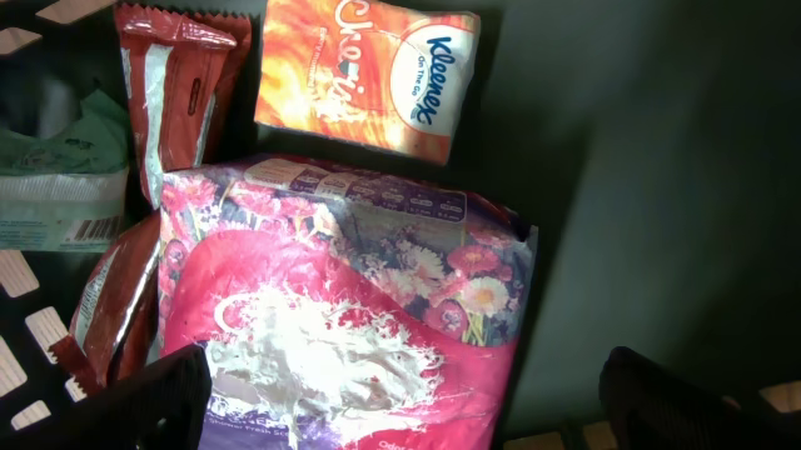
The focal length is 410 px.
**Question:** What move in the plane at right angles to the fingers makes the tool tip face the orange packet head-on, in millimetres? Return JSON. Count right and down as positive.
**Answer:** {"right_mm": -11, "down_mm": -62}

